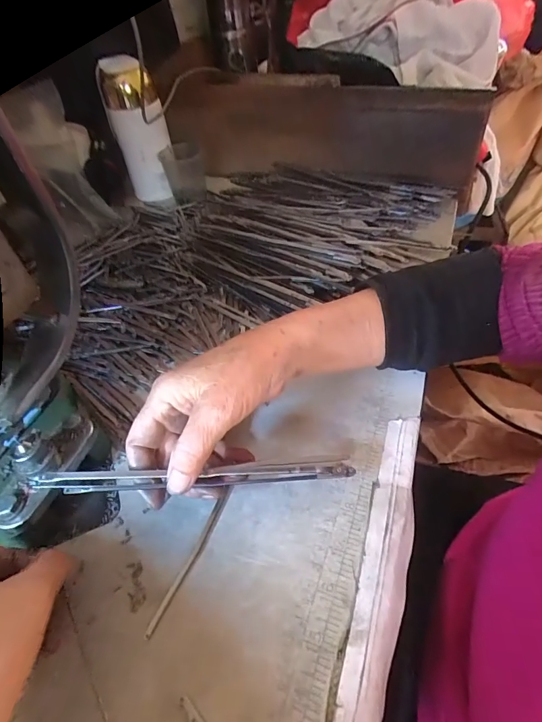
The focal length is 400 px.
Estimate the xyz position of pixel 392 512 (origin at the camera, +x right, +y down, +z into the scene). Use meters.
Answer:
(0.077, 0.096, 0.251)

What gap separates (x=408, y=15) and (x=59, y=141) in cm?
50.4

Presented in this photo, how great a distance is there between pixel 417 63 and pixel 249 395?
58.3 cm

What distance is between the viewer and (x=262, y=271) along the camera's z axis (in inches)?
15.71

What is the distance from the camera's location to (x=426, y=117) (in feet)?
1.582

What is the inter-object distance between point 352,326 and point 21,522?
9.50 inches

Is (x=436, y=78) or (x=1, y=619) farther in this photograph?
(x=436, y=78)

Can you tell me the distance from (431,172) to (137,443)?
537 mm

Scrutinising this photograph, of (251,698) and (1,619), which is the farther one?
(251,698)

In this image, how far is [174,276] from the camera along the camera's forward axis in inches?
16.45

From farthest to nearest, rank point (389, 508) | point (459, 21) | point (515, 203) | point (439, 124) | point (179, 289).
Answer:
point (515, 203) > point (459, 21) > point (439, 124) > point (179, 289) > point (389, 508)

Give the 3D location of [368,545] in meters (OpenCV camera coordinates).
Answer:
(0.059, 0.111, 0.239)

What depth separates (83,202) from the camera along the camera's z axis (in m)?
0.476

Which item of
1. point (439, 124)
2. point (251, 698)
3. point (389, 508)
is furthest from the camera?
point (439, 124)

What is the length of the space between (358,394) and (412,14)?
1.907 ft

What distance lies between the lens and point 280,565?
9.41 inches

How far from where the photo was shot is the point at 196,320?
38.3 centimetres

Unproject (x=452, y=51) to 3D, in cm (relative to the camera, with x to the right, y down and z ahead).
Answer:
(25.6, -43.9, 56.2)

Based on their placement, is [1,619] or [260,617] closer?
[1,619]

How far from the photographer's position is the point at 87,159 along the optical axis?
1.669ft

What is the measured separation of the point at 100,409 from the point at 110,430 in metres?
0.025

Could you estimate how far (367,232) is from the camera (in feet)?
1.429

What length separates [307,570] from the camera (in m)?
0.235
